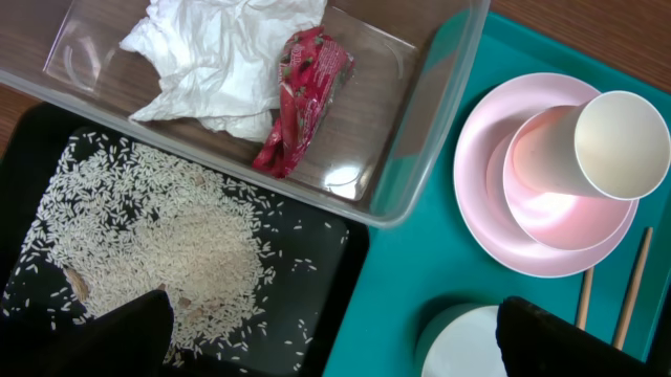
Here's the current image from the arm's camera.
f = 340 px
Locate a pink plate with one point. column 493, row 199
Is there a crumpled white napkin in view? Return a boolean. True
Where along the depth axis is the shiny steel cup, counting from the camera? Shiny steel cup not found
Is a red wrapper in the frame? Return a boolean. True
